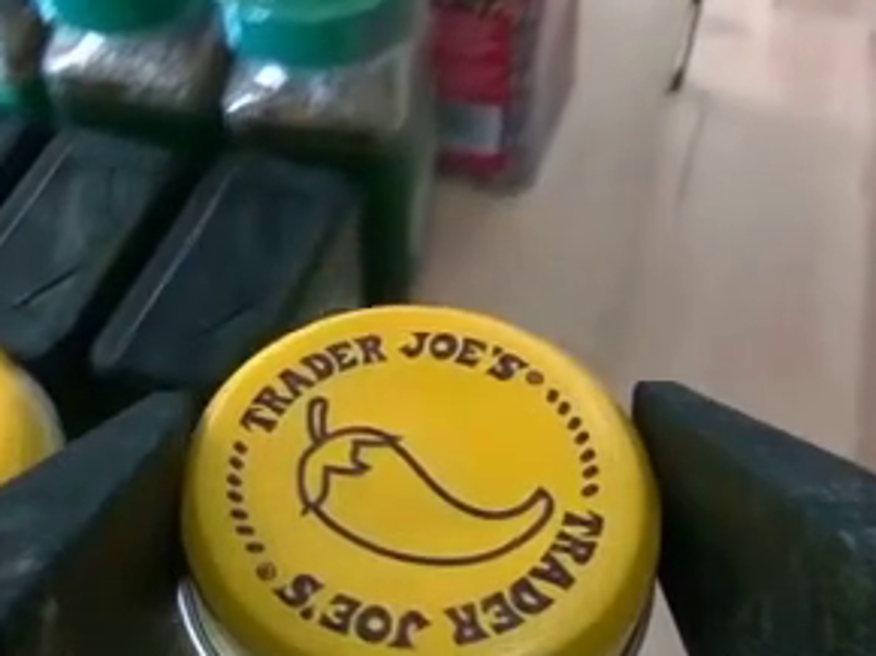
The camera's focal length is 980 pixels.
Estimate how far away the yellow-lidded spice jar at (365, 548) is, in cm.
8.5
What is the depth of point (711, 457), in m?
0.086
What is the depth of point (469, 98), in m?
0.268
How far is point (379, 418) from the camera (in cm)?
9.4
